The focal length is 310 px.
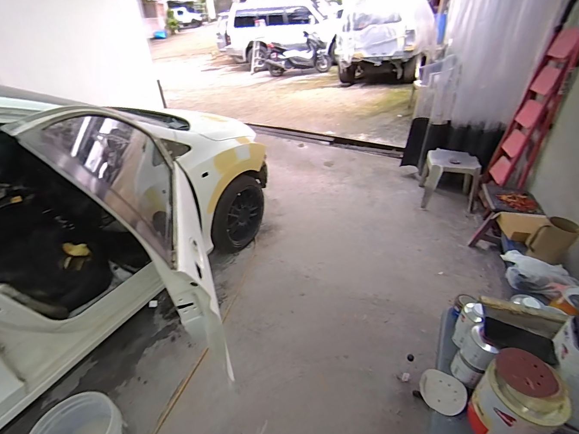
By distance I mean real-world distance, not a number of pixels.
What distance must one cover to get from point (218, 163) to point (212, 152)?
0.264ft

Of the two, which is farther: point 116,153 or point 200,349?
point 116,153

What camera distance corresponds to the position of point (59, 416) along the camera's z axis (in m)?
1.323

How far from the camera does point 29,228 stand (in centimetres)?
174.2

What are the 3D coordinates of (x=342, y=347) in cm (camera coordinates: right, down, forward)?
(30.9, 76.0, 177.3)

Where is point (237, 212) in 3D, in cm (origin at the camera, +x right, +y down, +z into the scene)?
(-41.4, -3.0, 244.5)

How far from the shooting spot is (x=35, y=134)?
0.576 m

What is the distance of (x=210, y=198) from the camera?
83.26 inches

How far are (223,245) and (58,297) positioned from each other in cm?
103.8

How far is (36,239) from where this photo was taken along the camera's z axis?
5.746ft

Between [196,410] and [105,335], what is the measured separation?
69.0 cm

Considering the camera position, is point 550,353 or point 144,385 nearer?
point 550,353

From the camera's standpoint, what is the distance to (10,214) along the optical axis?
1.662m

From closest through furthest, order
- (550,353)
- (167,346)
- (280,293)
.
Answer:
(550,353), (167,346), (280,293)

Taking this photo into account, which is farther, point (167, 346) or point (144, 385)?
point (167, 346)

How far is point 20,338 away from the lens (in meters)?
1.354

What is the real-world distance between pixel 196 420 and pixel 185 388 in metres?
0.172

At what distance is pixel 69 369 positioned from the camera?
1.625 meters

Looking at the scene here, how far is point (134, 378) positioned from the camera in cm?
172.2

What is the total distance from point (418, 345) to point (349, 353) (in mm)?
406

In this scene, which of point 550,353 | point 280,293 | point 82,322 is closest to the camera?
point 550,353

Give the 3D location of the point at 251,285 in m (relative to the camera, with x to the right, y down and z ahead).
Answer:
(-0.267, 0.488, 2.181)

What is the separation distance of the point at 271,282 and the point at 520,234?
1607mm
